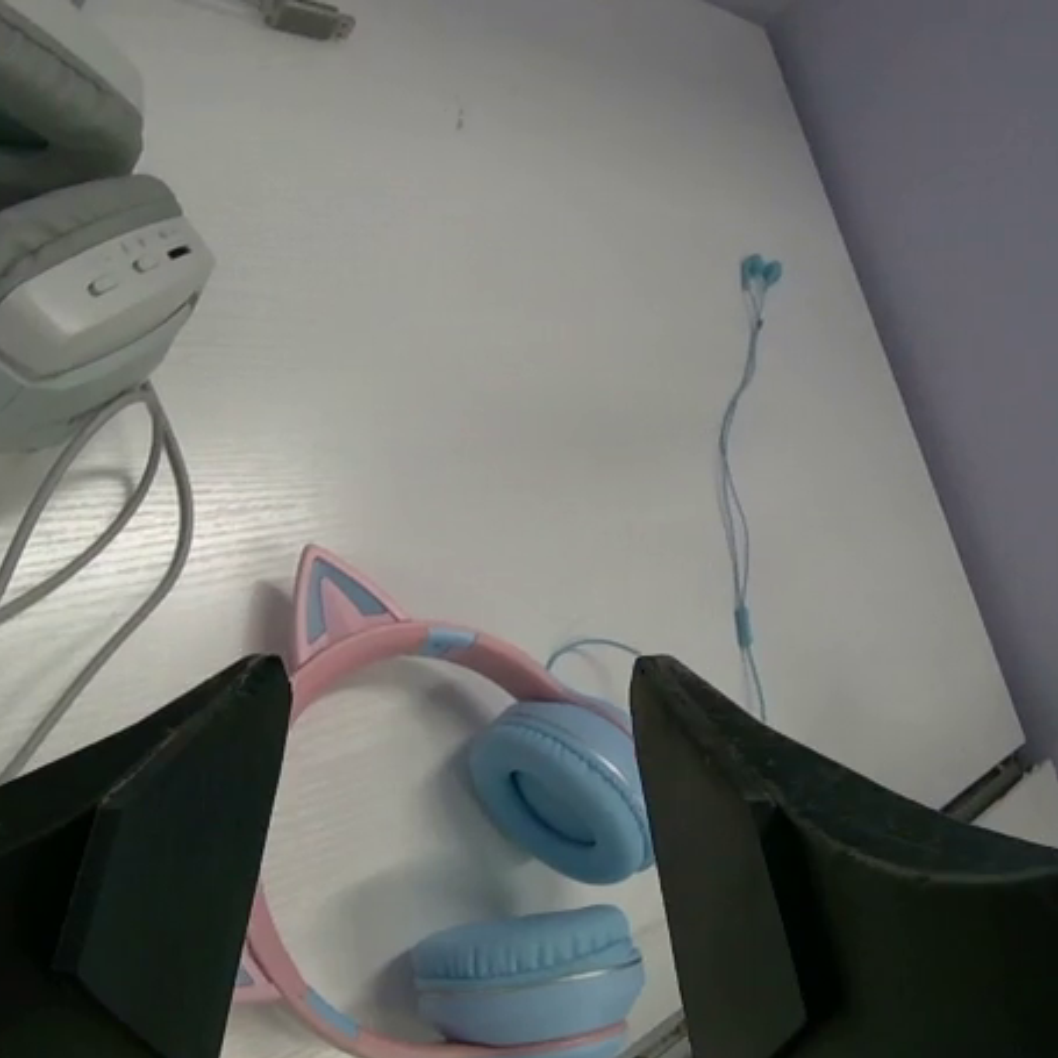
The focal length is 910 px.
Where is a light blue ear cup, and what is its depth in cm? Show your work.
Position in the image: (554, 768)
Edge pixels: (540, 703), (576, 876)
Apparent span = sqrt((576 - 540)^2 + (876 - 703)^2) = 177 px
Actual span: about 7.6 cm
Distance = focal length * actual span / apparent span = 910 * 7.6 / 177 = 39.1 cm
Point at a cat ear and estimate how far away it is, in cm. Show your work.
Position in the image: (336, 603)
Edge pixels: (309, 545), (347, 635)
Apparent span = sqrt((347 - 309)^2 + (635 - 545)^2) = 98 px
Actual span: about 4.0 cm
Distance = focal length * actual span / apparent span = 910 * 4.0 / 98 = 37.1 cm
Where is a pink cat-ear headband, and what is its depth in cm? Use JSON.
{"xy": [526, 998], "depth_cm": 32.1}
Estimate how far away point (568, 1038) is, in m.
0.323
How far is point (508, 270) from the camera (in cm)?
52.9
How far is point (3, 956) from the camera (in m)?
0.065
